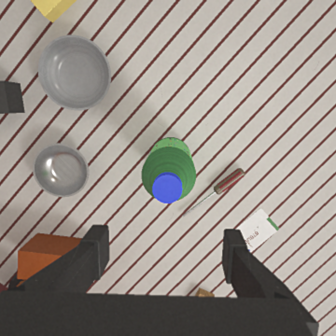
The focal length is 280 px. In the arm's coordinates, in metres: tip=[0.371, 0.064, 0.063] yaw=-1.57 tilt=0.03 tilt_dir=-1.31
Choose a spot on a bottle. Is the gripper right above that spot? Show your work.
Bottle: pixel (168, 164)
Spot straight below the gripper: (170, 188)
Gap right in the picture ≈ -0.003 m
Gap up in the picture ≈ 0.018 m
Picture right, in the arm's axes = (cos(yaw), sin(yaw)) = (cos(-1.57), sin(-1.57)) = (0.001, -1.000)
Picture up, in the arm's axes = (-sin(yaw), cos(yaw)) = (1.000, 0.001)
Move = gap right · picture right + gap up · picture up = -0.003 · (0.001, -1.000) + 0.018 · (1.000, 0.001) = (0.018, 0.003) m
Goal = tip + move = (0.371, 0.064) + (0.018, 0.003) = (0.389, 0.067) m
Distance to move = √(0.018² + 0.003²) = 0.018 m
Lined up (within 0.02 m)? 0.018 < 0.02, so yes
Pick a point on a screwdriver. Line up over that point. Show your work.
Screwdriver: pixel (222, 186)
Spot straight below the gripper: (170, 188)
Gap right in the picture ≈ 0.083 m
Gap up in the picture ≈ -0.044 m
Picture right, in the arm's axes = (cos(yaw), sin(yaw)) = (cos(-1.57), sin(-1.57)) = (0.001, -1.000)
Picture up, in the arm's axes = (-sin(yaw), cos(yaw)) = (1.000, 0.001)
Move = gap right · picture right + gap up · picture up = 0.083 · (0.001, -1.000) + (-0.044) · (1.000, 0.001) = (-0.044, -0.083) m
Goal = tip + move = (0.371, 0.064) + (-0.044, -0.083) = (0.327, -0.019) m
Distance to move = √((-0.044)² + (-0.083)²) = 0.094 m
Lined up to begin with (within 0.02 m)? 0.094 ≥ 0.02, so no
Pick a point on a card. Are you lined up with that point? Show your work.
Card: pixel (258, 229)
Spot straight below the gripper: (170, 188)
Gap right in the picture ≈ 0.155 m
Gap up in the picture ≈ -0.127 m
Picture right, in the arm's axes = (cos(yaw), sin(yaw)) = (cos(-1.57), sin(-1.57)) = (0.001, -1.000)
Picture up, in the arm's axes = (-sin(yaw), cos(yaw)) = (1.000, 0.001)
Move = gap right · picture right + gap up · picture up = 0.155 · (0.001, -1.000) + (-0.127) · (1.000, 0.001) = (-0.127, -0.155) m
Goal = tip + move = (0.371, 0.064) + (-0.127, -0.155) = (0.244, -0.091) m
Distance to move = √((-0.127)² + (-0.155)²) = 0.200 m
Lined up (within 0.02 m)? 0.200 ≥ 0.02, so no
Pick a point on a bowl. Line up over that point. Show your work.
Bowl: pixel (61, 170)
Spot straight below the gripper: (170, 188)
Gap right in the picture ≈ -0.181 m
Gap up in the picture ≈ -0.027 m (measured in the arm's xy plane; from this camera angle, the point appears above the landing spot)
Picture right, in the arm's axes = (cos(yaw), sin(yaw)) = (cos(-1.57), sin(-1.57)) = (0.001, -1.000)
Picture up, in the arm's axes = (-sin(yaw), cos(yaw)) = (1.000, 0.001)
Move = gap right · picture right + gap up · picture up = -0.181 · (0.001, -1.000) + (-0.027) · (1.000, 0.001) = (-0.027, 0.181) m
Goal = tip + move = (0.371, 0.064) + (-0.027, 0.181) = (0.344, 0.245) m
Distance to move = √((-0.027)² + 0.181²) = 0.183 m
Lined up to begin with (within 0.02 m)? 0.183 ≥ 0.02, so no
